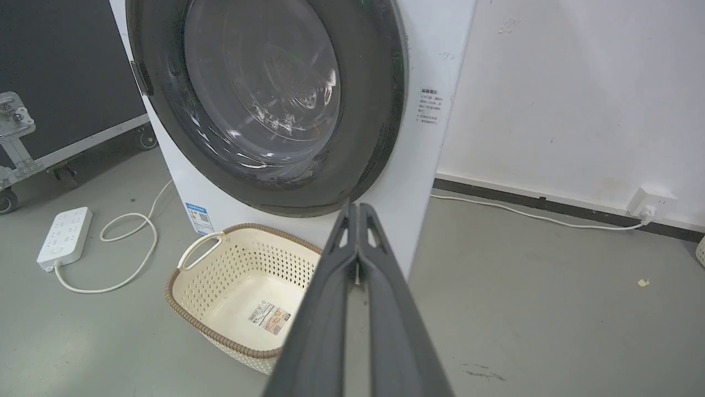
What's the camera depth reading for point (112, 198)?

around 968 mm

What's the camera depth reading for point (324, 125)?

around 475 mm

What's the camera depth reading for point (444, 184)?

around 1033 mm

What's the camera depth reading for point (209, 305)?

around 606 mm

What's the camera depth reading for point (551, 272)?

around 739 mm

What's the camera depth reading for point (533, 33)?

around 703 mm

